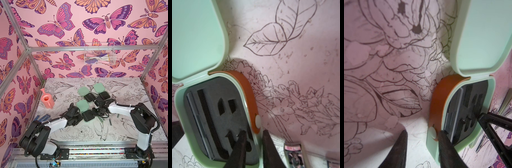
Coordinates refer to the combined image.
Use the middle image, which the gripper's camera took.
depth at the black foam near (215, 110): 10.7 centimeters
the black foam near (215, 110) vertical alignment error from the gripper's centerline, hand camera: up: 1.3 centimeters
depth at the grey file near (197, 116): 11.6 centimeters
